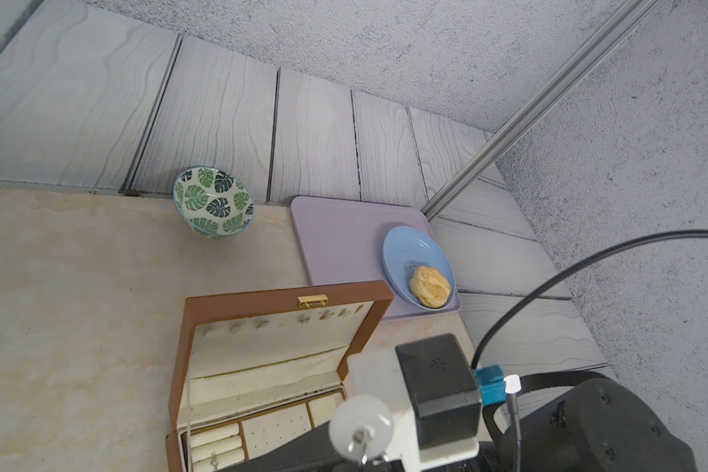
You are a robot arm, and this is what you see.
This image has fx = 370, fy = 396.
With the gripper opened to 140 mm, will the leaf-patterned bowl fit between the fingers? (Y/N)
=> Y
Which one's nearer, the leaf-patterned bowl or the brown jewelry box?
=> the brown jewelry box
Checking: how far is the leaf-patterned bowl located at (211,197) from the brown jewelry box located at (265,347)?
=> roughly 314 mm
